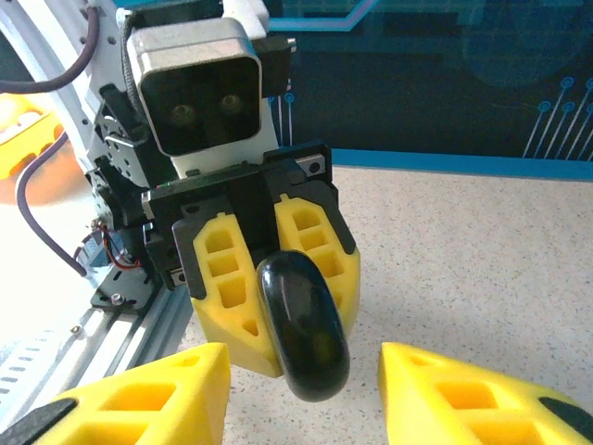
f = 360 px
1. Compute the depth of the point at (5, 150) in camera coordinates.
59.5 centimeters
2. For this image, determine the depth of the point at (93, 352).
37.6 centimeters
3. Is the point at (319, 78) more remote from the camera than the point at (553, 303)? Write 1 for yes and 0 for no.
1
